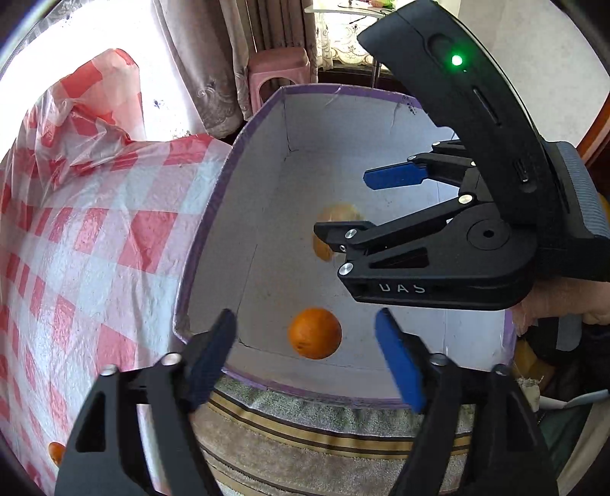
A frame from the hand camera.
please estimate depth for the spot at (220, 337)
Looks like 0.090 m.
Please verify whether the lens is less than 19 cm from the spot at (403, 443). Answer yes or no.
yes
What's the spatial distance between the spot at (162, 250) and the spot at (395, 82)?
Roughly 1.832 m.
